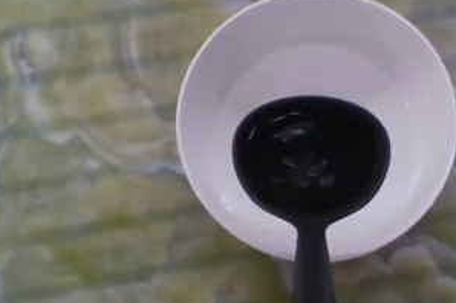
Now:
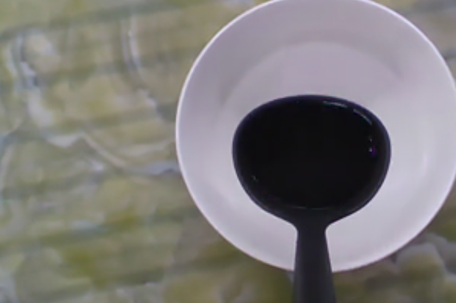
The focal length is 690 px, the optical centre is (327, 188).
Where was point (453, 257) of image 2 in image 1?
[445, 259]
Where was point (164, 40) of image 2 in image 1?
[163, 42]
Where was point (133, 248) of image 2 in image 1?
[125, 246]
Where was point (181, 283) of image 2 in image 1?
[173, 282]
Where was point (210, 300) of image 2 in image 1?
[202, 300]
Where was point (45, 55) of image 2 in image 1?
[44, 53]
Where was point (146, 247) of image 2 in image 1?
[138, 244]
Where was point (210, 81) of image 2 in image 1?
[210, 76]
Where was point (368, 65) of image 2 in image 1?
[363, 68]
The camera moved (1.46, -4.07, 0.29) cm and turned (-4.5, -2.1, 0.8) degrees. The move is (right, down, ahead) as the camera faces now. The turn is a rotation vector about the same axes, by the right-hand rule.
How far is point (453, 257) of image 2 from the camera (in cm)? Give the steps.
In image 1: (445, 259)
Lens distortion: small
With the camera's turn undone = (445, 259) rotated by (4.5, 2.1, -0.8) degrees = (471, 203)
Shift in y = 203 - 257 = -54 px
Pixels from centre = 203 - 188 = 15 px
Depth = (focal length × move down - pixels from centre × move ahead) / shift = (690 × (-4.07) - 15 × 0.29) / (-54) = (-2808.3 - 4.35) / (-54) = -2812.65 / (-54) = 52.1 cm
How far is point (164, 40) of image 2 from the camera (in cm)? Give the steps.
In image 1: (163, 42)
Lens distortion: small
With the camera's turn undone = (163, 42) rotated by (4.5, 2.1, -0.8) degrees = (184, -12)
Shift in y = -12 - 40 = -52 px
Pixels from centre = -12 - 188 = -200 px
Depth = (focal length × move down - pixels from centre × move ahead) / shift = (690 × (-4.07) - (-200) × 0.29) / (-52) = (-2808.3 - (-58)) / (-52) = -2750.3 / (-52) = 52.9 cm
